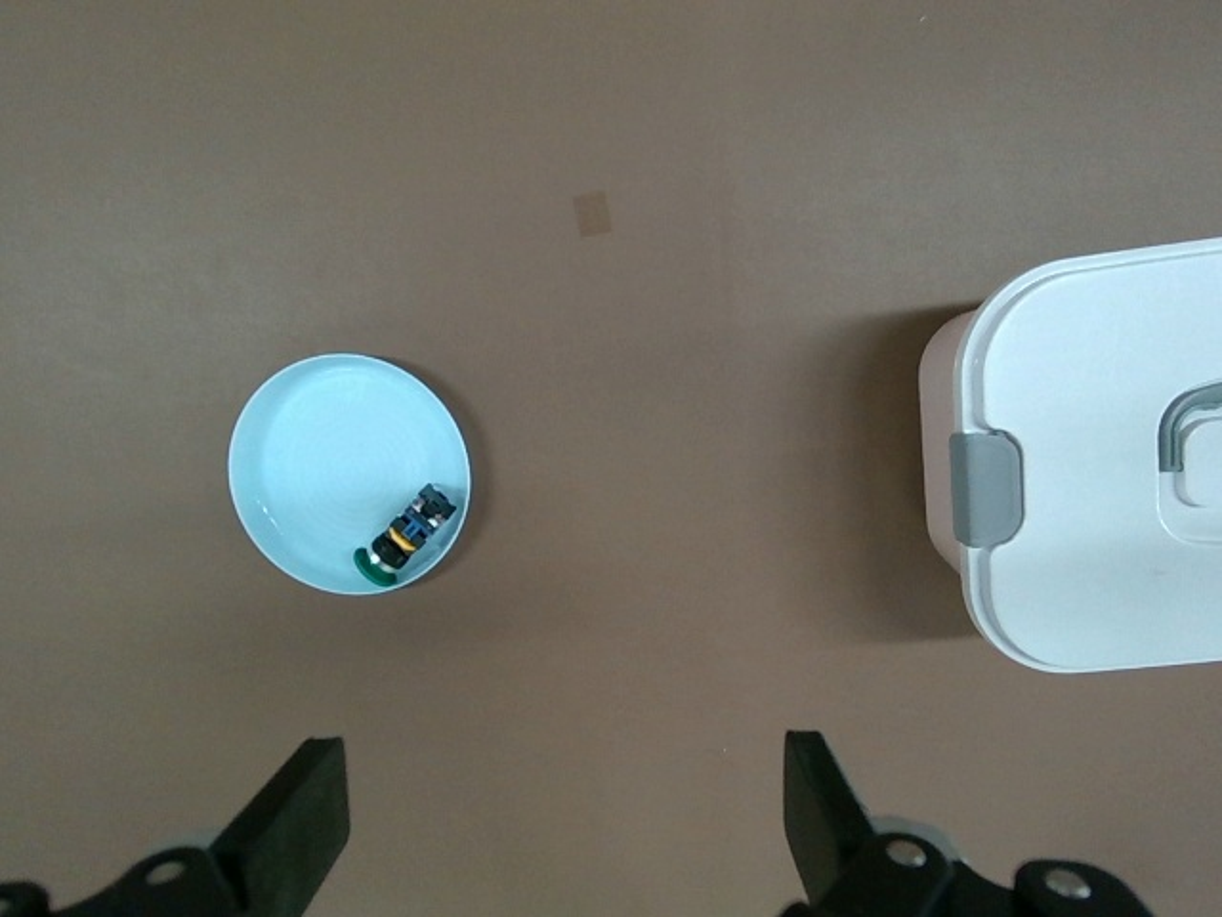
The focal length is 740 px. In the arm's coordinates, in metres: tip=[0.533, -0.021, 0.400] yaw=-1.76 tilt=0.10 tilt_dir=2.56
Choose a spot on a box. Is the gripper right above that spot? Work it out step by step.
Box: at (1089, 476)
Where the gripper would land: (623, 454)
Gap right in the image: about 0.264 m
Gap up in the image: about 0.008 m, ignoring height (the point only appears below the landing spot because of the viewpoint)
Image right, in the arm's axes = (cos(yaw), sin(yaw)) = (cos(-1.76), sin(-1.76)) = (-0.188, -0.982)
Image up, in the arm's axes = (-sin(yaw), cos(yaw)) = (0.982, -0.188)
Move = gap right * image right + gap up * image up = 0.264 * (-0.188, -0.982) + 0.008 * (0.982, -0.188) = (-0.042, -0.261) m
Goal = tip + move = (0.533, -0.021) + (-0.042, -0.261) = (0.491, -0.282) m
Length of the move = sqrt((-0.042)^2 + (-0.261)^2) = 0.264 m
Lined up (within 0.02 m)? 0.264 >= 0.02, so no
